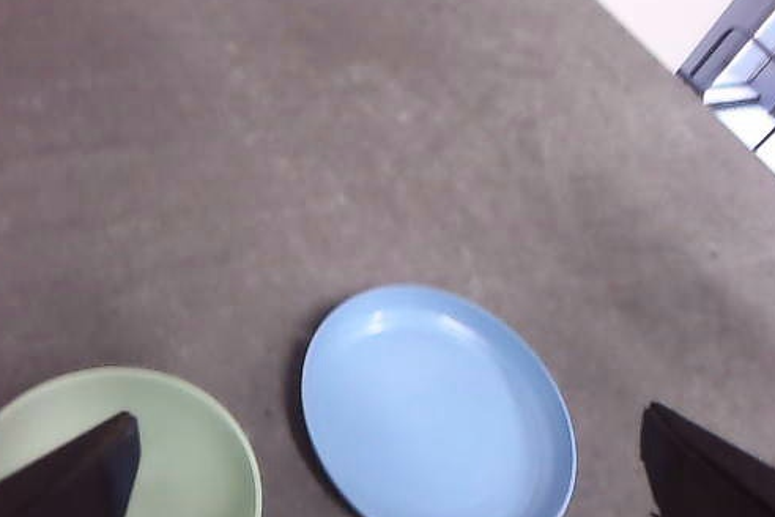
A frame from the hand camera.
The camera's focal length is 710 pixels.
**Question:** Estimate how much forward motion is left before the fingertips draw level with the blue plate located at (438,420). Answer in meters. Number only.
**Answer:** 0.312

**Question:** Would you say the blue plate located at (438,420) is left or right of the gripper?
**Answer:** right

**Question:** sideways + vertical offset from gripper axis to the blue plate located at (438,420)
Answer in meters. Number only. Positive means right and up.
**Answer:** 0.030, -0.204

